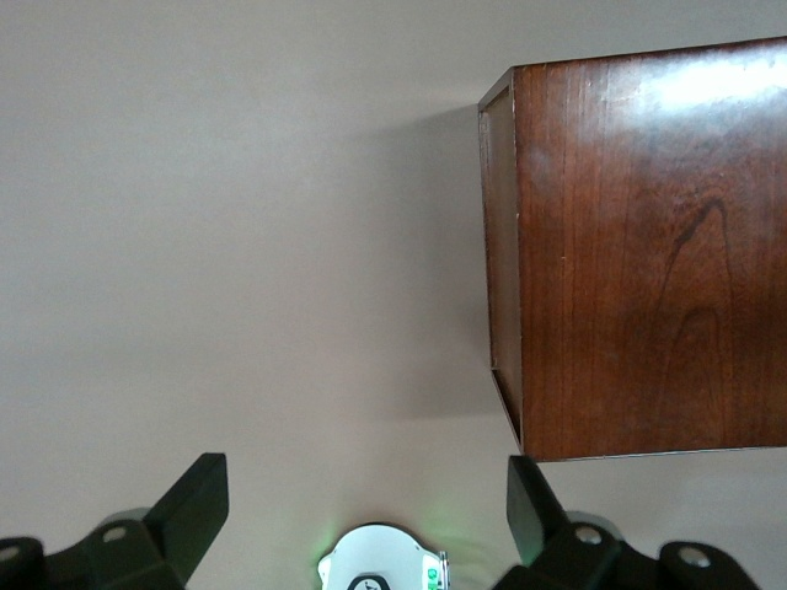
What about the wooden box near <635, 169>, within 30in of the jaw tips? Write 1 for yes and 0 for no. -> 1
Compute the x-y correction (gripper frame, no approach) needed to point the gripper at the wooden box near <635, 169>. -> 7.8in right and 5.8in up
